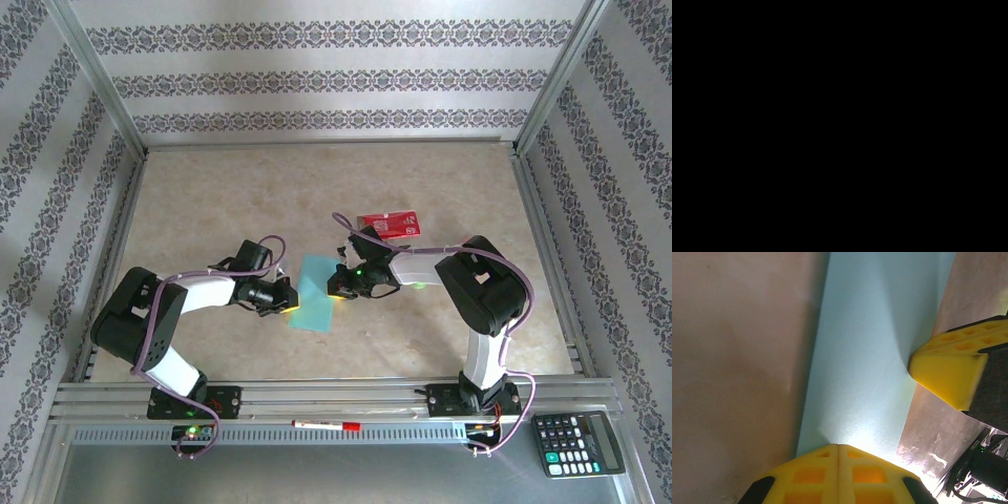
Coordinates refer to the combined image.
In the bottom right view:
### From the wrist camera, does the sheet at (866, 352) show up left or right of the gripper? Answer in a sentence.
To reach the sheet at (866, 352), the hand has to go right.

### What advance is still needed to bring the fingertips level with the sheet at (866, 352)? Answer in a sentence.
Only counting the approach direction, the sheet at (866, 352) is forward of the fingertip plane by 2.6 cm.

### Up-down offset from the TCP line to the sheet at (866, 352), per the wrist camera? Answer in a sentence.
The gripper's vertical error to the sheet at (866, 352), expressed in its own frame, is 4.0 cm up.

